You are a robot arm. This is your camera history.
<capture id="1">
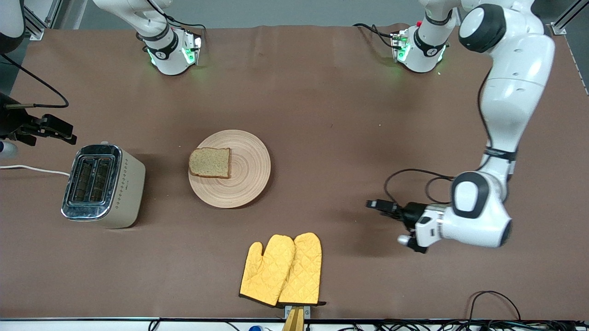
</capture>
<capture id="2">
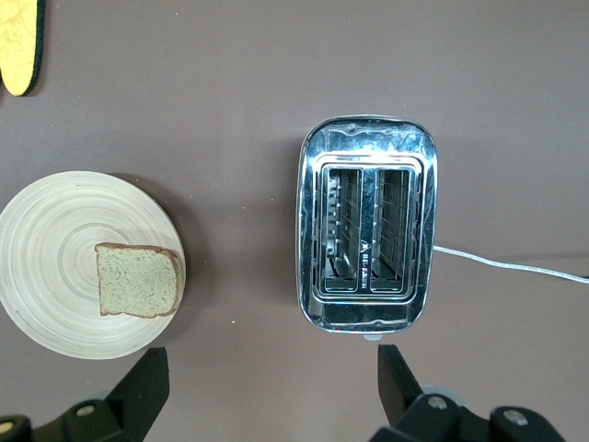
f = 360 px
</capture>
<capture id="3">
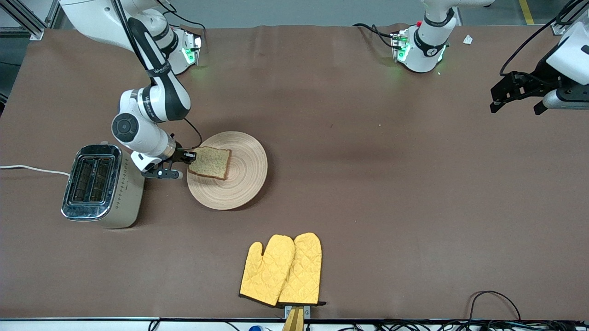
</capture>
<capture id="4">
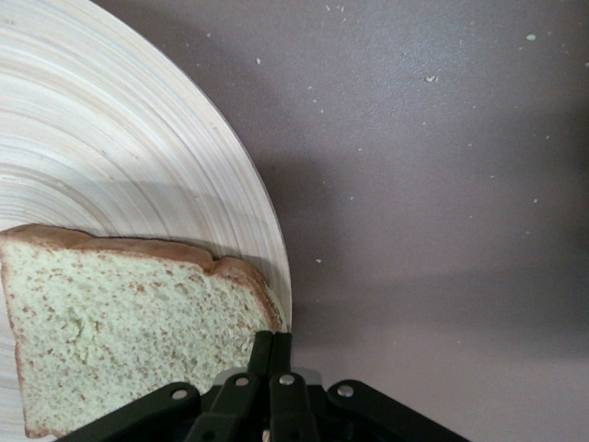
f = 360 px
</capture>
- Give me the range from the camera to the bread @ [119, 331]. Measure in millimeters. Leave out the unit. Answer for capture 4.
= 173
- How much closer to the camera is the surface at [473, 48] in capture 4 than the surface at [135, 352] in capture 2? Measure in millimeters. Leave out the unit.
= 445
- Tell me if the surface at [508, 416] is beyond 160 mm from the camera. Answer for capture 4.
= yes
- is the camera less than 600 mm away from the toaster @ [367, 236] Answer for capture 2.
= yes
